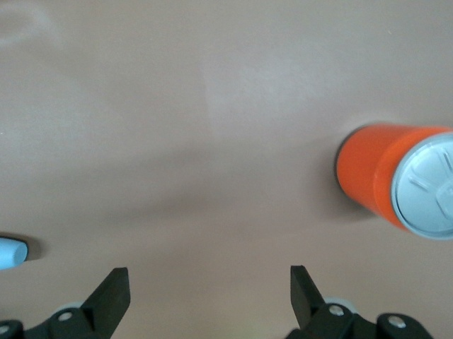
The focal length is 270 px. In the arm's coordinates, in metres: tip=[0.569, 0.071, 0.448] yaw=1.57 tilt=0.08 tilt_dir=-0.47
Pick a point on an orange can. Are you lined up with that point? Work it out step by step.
Orange can: at (395, 167)
Spot straight below the gripper: (228, 159)
Offset right in the picture ≈ 0.257 m
Offset up in the picture ≈ 0.014 m, ignoring height (the point only appears below the landing spot because of the viewpoint)
Picture right, in the arm's axes = (cos(yaw), sin(yaw)) = (cos(1.57), sin(1.57)) = (0.001, 1.000)
Picture up, in the arm's axes = (-sin(yaw), cos(yaw)) = (-1.000, 0.001)
Move = offset right * picture right + offset up * picture up = 0.257 * (0.001, 1.000) + 0.014 * (-1.000, 0.001) = (-0.014, 0.257) m
Goal = tip + move = (0.569, 0.071) + (-0.014, 0.257) = (0.555, 0.328) m
Distance to move = sqrt((-0.014)^2 + 0.257^2) = 0.257 m
Lined up (within 0.02 m)? 0.257 >= 0.02, so no
